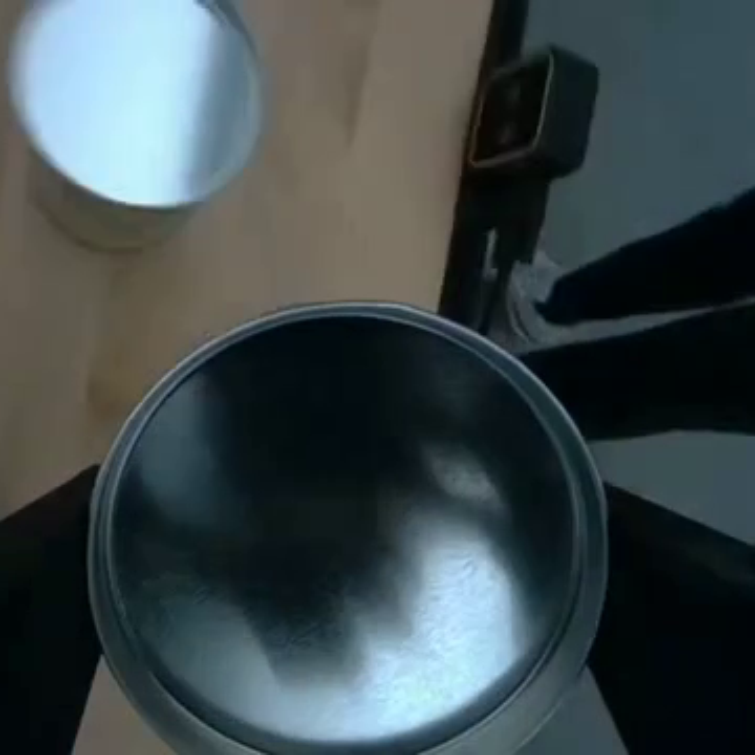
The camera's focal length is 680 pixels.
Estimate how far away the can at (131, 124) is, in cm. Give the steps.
Actual size ≈ 6.2 cm
Edge pixels: (22, 124), (259, 124)
Apparent size = 259 - 22 = 237 px
Depth = focal length × actual size / apparent size = 680 × 6.2 / 237 = 17.8 cm
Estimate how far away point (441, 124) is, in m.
0.316
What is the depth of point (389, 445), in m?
0.083
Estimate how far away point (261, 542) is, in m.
0.083
